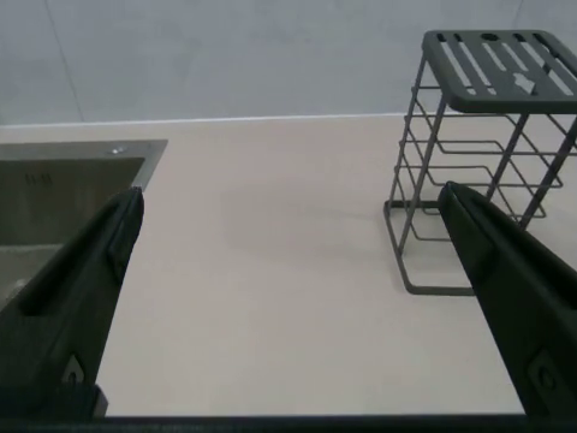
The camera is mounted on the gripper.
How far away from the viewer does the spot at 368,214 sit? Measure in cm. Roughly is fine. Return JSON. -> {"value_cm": 48}
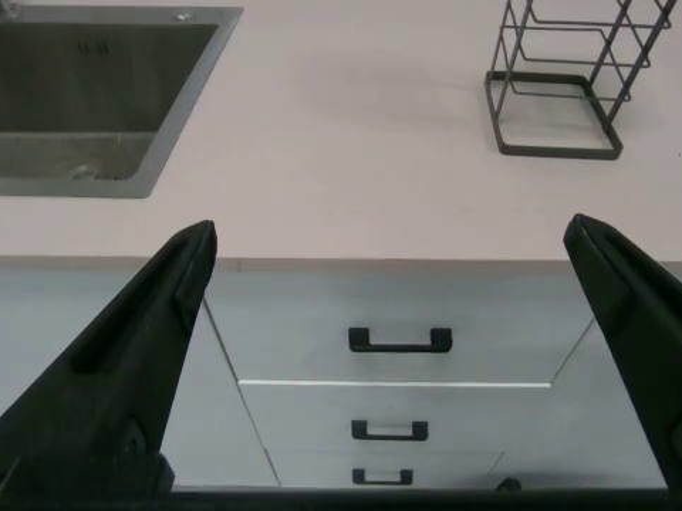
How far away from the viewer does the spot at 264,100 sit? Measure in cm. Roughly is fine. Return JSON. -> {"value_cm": 49}
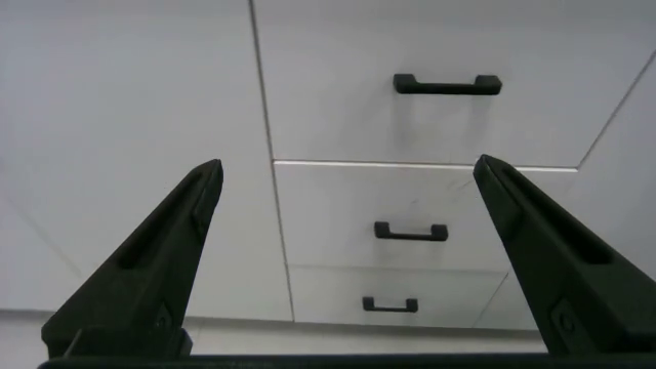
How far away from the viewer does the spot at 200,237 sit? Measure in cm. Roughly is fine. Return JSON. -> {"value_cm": 10}
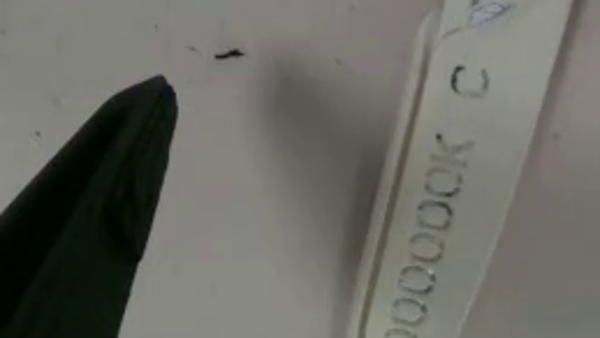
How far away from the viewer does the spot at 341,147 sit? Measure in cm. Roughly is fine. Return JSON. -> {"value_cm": 14}
